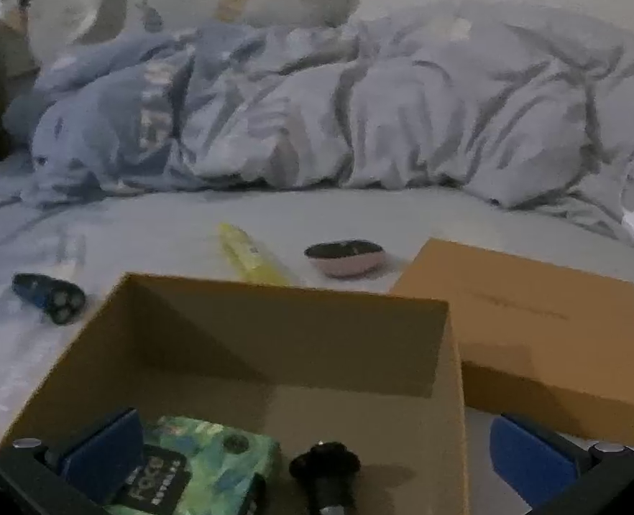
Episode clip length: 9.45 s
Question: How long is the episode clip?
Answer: The episode clip is 9.45 s long.

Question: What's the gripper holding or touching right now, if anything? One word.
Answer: Nothing

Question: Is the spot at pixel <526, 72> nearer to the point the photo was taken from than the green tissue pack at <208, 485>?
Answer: no

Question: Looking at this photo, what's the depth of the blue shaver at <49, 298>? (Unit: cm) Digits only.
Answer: 60.7

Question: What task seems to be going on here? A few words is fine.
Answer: packing items into a box

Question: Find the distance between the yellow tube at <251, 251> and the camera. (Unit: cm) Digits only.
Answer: 70.6

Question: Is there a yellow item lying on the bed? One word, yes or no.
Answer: Yes

